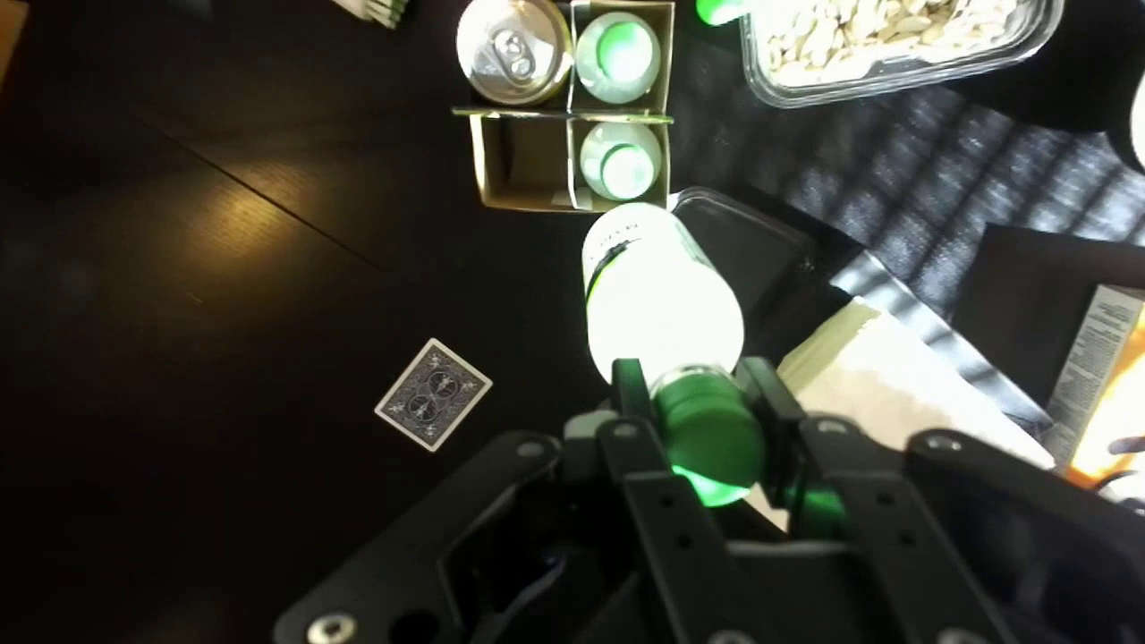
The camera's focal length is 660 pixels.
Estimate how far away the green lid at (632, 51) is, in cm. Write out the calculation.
Actual size ≈ 2.7 cm
Edge pixels: (597, 51), (654, 51)
Apparent size = 654 - 597 = 57 px
Depth = focal length · actual size / apparent size = 660 · 2.7 / 57 = 31.3 cm
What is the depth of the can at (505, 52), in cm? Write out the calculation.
Actual size ≈ 5.7 cm
Edge pixels: (457, 52), (572, 52)
Apparent size = 572 - 457 = 115 px
Depth = focal length · actual size / apparent size = 660 · 5.7 / 115 = 32.7 cm
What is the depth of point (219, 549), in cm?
62.6
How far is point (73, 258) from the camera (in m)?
0.53
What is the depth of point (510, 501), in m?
0.11
